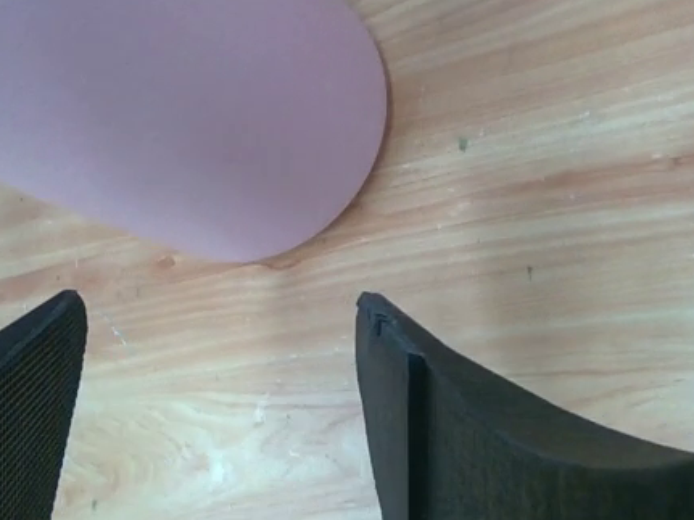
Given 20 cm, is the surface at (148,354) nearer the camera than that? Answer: no
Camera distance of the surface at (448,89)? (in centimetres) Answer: 27.7 cm
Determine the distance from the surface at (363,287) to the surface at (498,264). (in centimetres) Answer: 5.2 cm
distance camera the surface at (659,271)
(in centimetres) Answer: 24.2 cm
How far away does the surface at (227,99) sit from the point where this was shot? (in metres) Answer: 0.204 m
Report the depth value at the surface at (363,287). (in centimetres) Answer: 27.8 cm
